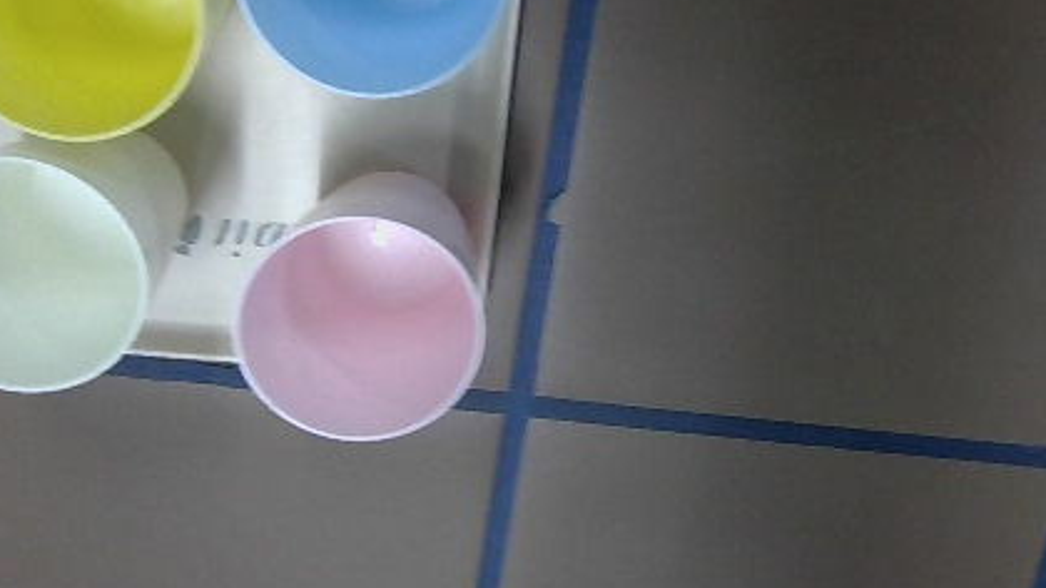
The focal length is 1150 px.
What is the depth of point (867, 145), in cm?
43.5
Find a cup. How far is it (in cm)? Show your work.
Location: (362, 325)
Opposite edges: (291, 231), (455, 403)
Apparent size = sqrt((455 - 291)^2 + (403 - 231)^2) = 238 px
Physical size ≈ 8.2 cm
Depth = focal length * physical size / apparent size = 1150 * 8.2 / 238 = 39.6 cm
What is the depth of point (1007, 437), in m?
0.482
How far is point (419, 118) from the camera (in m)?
0.419
